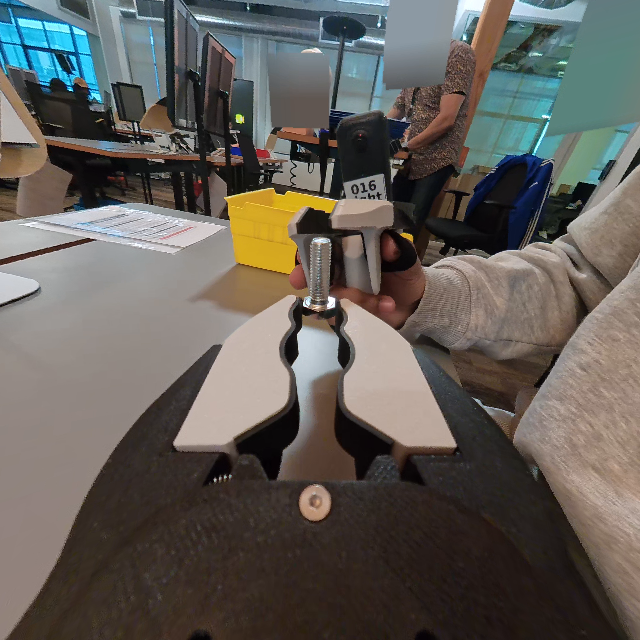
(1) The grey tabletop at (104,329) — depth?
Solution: 27.0 centimetres
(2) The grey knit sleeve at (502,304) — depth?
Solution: 28.9 centimetres
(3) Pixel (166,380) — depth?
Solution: 22.6 centimetres
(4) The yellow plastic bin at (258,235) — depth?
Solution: 41.9 centimetres
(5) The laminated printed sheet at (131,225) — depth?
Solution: 55.3 centimetres
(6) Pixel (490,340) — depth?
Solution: 30.0 centimetres
